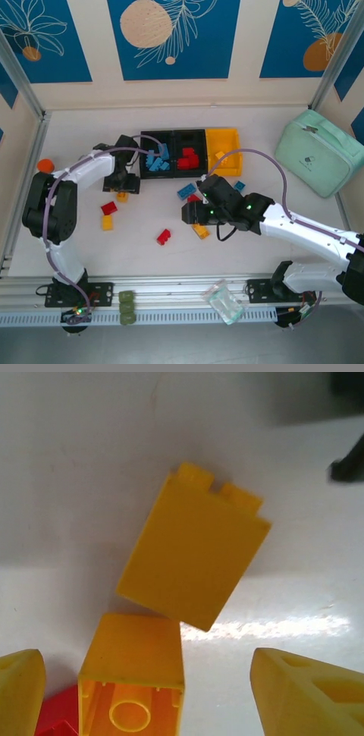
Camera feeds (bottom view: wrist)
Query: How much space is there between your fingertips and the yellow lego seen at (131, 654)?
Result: 0.7 centimeters
